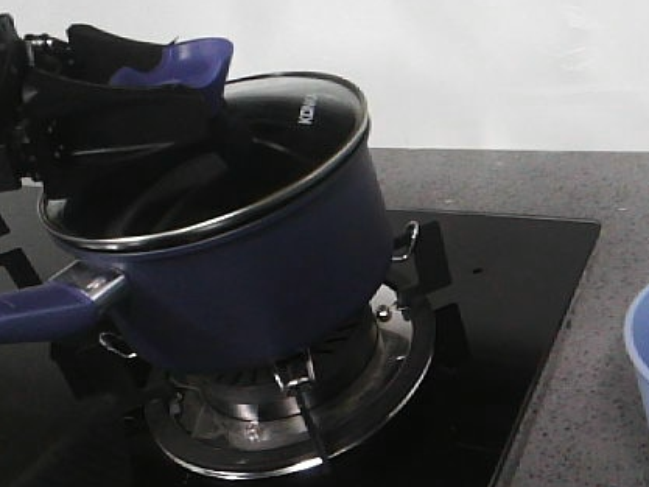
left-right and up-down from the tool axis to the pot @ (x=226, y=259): left: 8 centimeters; down: 5 centimeters
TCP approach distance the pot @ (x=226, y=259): 21 centimeters
